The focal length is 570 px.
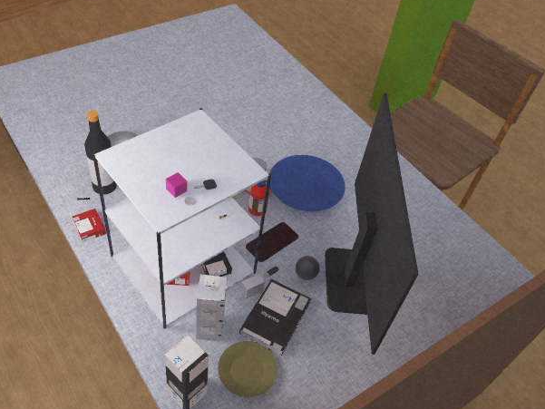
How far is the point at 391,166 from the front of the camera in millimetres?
1377

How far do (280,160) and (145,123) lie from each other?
50.7cm

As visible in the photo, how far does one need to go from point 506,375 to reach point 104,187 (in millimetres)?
1701

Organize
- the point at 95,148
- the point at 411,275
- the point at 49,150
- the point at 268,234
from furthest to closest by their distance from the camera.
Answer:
the point at 49,150 → the point at 268,234 → the point at 95,148 → the point at 411,275

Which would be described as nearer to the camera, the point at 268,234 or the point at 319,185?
the point at 268,234

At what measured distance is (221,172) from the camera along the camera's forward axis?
1.334m

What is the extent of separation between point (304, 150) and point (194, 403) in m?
0.981

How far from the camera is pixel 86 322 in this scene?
2.217 metres

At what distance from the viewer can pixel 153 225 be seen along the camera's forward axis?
3.972 feet

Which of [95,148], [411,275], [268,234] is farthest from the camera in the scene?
[268,234]

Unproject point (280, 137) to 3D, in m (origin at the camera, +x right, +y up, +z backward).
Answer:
(0.029, 0.242, -2.050)

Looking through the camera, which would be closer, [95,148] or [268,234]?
[95,148]

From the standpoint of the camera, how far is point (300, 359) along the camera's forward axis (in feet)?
4.908

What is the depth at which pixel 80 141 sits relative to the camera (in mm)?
1926

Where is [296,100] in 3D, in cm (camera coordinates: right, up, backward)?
(9.4, 40.3, -219.8)

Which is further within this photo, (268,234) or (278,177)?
(278,177)

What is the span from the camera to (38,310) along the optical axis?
2.225m

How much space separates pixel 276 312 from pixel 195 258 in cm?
29.4

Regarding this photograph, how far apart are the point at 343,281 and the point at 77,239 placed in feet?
2.599

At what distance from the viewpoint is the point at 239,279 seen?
1626 millimetres

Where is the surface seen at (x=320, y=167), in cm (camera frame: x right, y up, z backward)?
(16.5, 12.8, -195.7)

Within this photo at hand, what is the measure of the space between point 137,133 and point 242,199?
1.531ft

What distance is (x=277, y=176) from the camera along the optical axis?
1906 mm
